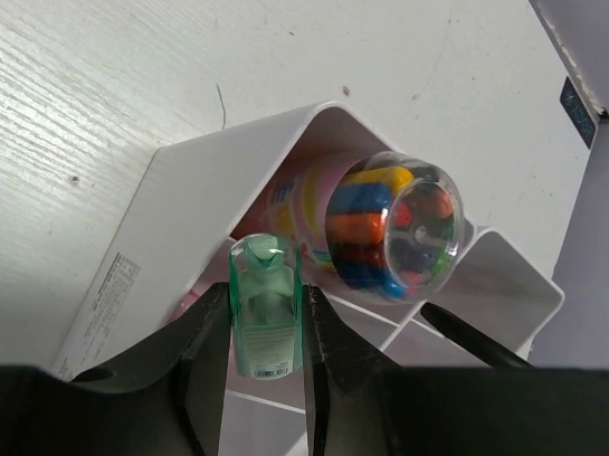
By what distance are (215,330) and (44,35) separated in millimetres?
173

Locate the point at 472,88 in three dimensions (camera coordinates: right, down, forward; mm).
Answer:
(149, -123, 401)

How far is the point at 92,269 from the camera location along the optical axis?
215mm

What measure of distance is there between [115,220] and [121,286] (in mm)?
53

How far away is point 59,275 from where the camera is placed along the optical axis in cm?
20.6

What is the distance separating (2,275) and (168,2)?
15.9 centimetres

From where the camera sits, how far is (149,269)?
16.5cm

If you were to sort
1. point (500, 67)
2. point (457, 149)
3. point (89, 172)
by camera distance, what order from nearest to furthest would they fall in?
1. point (89, 172)
2. point (457, 149)
3. point (500, 67)

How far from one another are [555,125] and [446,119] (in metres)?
0.206

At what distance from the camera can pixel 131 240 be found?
19.8cm

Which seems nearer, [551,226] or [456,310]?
[456,310]

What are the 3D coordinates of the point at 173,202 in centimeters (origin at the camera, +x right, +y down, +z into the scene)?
(-5.4, -1.0, 17.9)

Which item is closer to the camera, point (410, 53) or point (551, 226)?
point (410, 53)

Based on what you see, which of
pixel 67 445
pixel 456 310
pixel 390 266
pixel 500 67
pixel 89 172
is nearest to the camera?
pixel 67 445

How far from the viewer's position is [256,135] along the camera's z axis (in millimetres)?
148

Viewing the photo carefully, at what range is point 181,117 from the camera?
0.238 metres

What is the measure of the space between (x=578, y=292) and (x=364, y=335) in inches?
19.17

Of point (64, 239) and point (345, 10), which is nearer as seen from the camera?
point (64, 239)

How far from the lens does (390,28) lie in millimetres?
331

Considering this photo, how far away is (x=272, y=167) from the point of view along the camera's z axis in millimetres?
129

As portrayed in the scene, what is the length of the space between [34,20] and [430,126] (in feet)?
0.940

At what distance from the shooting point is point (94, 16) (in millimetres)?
208

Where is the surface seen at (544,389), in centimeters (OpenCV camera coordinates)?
(1.8, 1.2, 3.3)
